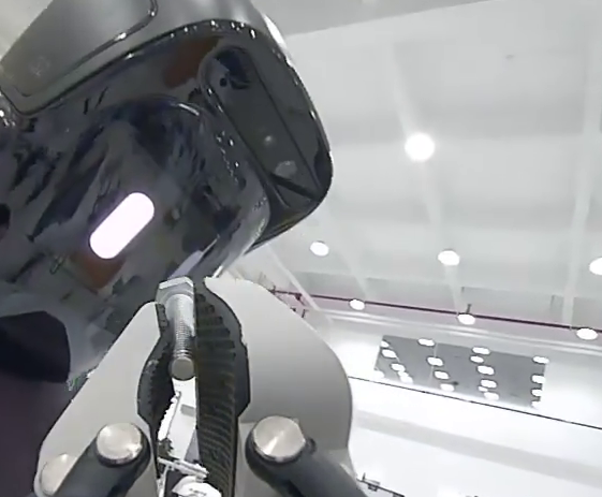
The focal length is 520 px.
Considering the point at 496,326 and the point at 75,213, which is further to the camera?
the point at 496,326

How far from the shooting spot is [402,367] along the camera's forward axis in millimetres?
8036

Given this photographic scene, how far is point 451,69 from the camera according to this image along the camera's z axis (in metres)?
5.158

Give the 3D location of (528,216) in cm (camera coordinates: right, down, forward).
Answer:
(250.4, -34.3, 624.6)

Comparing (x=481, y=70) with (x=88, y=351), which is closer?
(x=88, y=351)

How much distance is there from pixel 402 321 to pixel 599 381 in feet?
9.222

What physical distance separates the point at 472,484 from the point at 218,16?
7636 millimetres

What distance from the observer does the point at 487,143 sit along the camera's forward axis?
564.5 centimetres

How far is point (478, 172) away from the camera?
233.76 inches

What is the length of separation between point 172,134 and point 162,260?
0.067 m

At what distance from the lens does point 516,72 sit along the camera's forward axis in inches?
199.65

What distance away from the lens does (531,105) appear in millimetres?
5254

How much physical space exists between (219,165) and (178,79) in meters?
0.048

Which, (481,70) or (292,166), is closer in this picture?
(292,166)

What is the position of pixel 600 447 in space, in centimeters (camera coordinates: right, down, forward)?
(383.9, 256.5, 682.0)

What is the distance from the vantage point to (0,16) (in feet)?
16.486

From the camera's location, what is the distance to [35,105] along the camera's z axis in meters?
0.229
